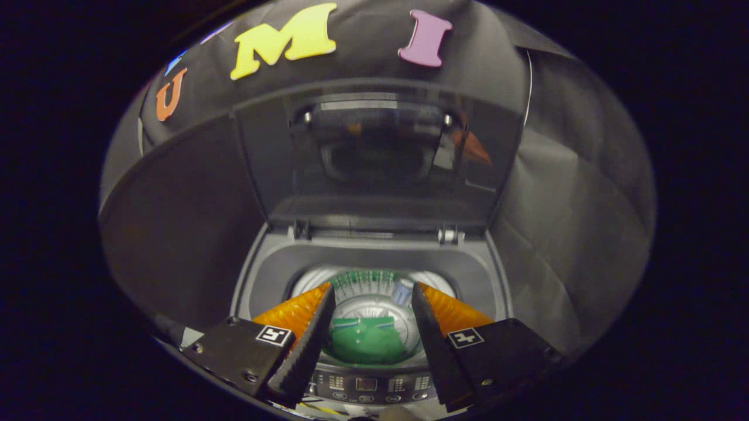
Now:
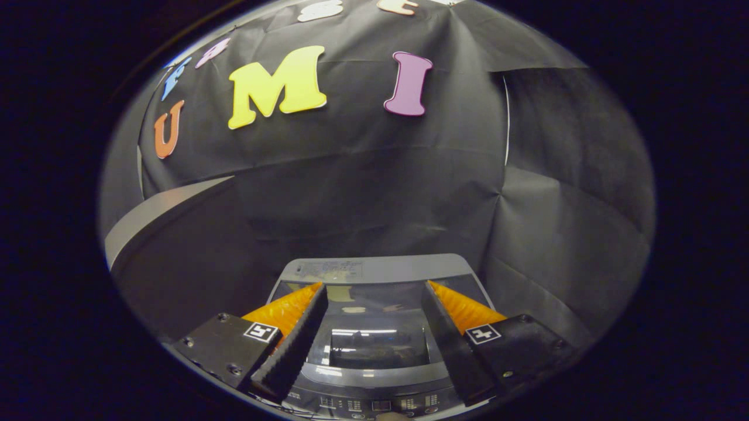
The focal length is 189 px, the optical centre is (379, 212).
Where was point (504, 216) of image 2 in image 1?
[518, 176]
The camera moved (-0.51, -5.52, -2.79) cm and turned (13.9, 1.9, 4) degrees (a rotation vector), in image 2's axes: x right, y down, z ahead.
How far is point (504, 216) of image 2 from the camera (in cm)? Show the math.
Same point in image 1: (518, 176)
Lens distortion: too large to triangulate
Depth by eye: about 53.6 cm
